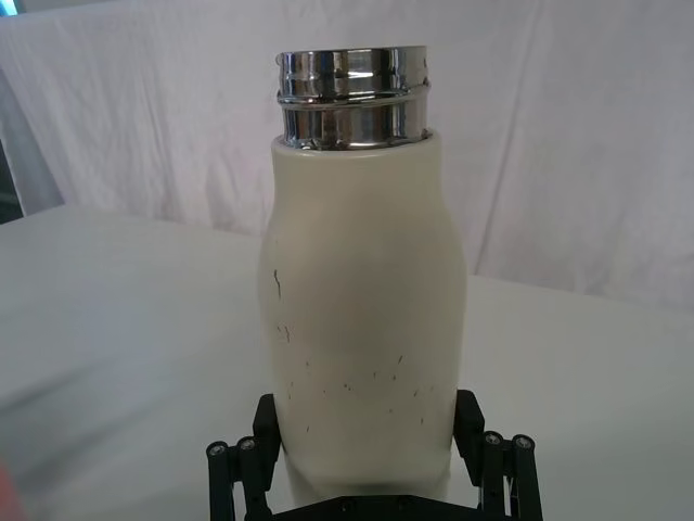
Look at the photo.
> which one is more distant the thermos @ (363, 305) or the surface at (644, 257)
surface at (644, 257)
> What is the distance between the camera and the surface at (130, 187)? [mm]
752
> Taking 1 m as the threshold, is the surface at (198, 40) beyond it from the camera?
No.
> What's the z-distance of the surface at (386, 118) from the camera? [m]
0.108
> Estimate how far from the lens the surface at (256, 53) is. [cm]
53.7
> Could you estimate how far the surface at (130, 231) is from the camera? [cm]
63.2
